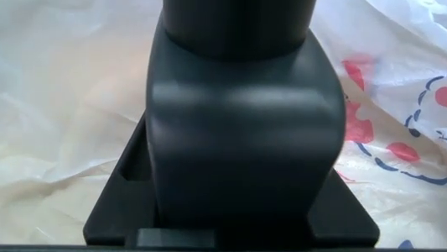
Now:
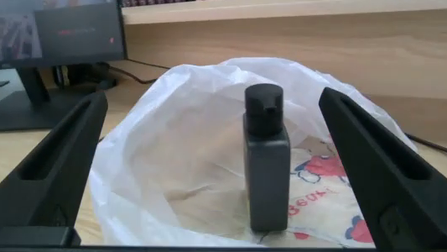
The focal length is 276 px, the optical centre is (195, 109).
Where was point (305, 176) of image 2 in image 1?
hidden
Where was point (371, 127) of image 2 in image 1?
on the gripper
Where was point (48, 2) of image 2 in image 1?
out of view
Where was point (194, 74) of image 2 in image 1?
out of view
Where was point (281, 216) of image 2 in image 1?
out of view
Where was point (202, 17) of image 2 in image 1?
out of view
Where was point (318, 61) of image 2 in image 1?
out of view
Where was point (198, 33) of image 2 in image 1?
out of view
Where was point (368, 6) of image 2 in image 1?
out of view
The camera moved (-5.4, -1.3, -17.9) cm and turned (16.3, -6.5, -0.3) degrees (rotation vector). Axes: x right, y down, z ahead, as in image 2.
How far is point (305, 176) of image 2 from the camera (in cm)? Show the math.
Same point in image 1: hidden, so can't triangulate
Depth ~ 32.9 cm
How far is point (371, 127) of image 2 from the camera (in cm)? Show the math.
Same point in image 1: it moves with the camera, so can't triangulate
Depth ~ 9.3 cm
